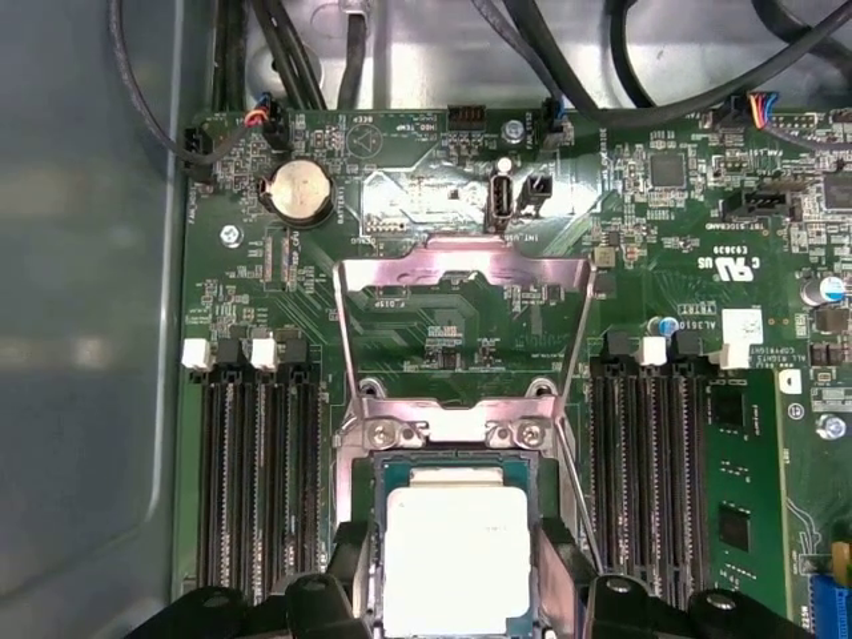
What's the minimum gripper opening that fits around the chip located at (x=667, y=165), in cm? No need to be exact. 1 cm
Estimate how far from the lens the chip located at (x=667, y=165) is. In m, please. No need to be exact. 0.18 m
